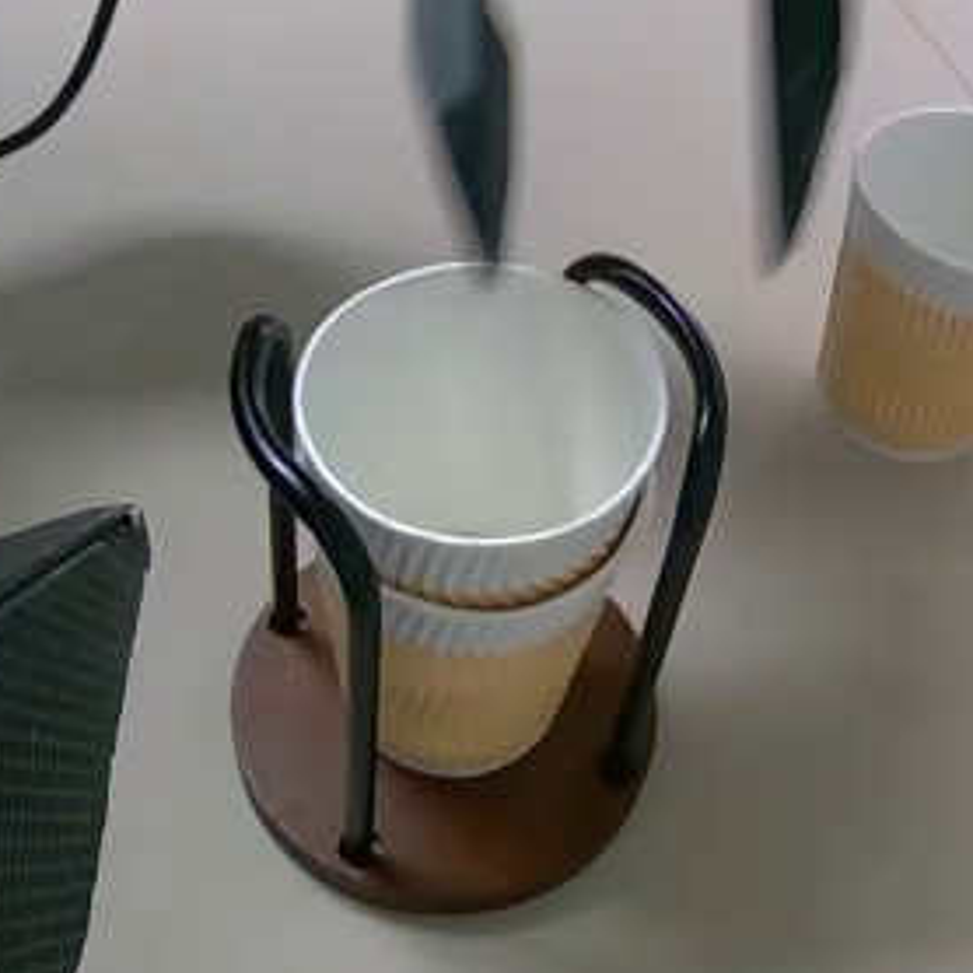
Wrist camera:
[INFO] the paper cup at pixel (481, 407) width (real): 68 mm
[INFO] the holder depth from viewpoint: 318 mm
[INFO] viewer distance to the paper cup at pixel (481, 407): 295 mm
